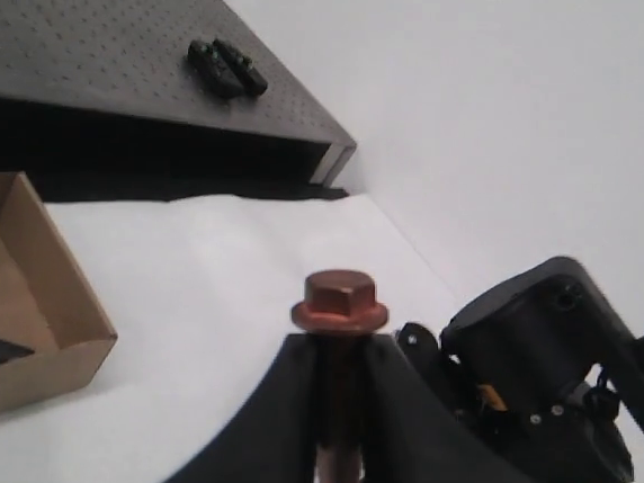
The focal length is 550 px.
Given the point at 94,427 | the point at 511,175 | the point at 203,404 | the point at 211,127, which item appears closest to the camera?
the point at 94,427

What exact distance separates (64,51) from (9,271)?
257mm

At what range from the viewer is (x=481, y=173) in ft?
2.43

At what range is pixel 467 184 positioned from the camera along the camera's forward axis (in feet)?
2.48

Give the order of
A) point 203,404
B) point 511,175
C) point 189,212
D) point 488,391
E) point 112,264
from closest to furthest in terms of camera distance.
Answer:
point 488,391 → point 203,404 → point 112,264 → point 189,212 → point 511,175

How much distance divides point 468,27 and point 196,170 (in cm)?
40.3

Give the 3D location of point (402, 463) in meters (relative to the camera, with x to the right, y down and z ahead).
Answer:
(0.010, 0.028, 0.071)

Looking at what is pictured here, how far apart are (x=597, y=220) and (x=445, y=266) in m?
0.21

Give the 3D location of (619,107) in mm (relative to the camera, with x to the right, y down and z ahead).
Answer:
(340, -153, 630)

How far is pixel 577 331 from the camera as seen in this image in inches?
10.61

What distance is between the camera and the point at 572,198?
0.67m

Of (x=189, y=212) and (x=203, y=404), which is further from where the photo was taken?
(x=189, y=212)

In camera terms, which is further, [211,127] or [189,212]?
[211,127]

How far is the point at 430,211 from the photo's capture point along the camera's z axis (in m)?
0.79

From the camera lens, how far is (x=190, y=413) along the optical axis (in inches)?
15.49

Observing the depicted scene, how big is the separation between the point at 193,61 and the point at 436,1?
339mm

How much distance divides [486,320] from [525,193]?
471 mm

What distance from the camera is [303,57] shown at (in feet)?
2.97

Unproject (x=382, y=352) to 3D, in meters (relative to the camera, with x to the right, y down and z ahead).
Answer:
(0.011, 0.021, 0.104)

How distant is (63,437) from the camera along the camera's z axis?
0.33 metres

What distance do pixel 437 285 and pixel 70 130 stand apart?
489 millimetres

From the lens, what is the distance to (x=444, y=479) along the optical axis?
6.7 centimetres
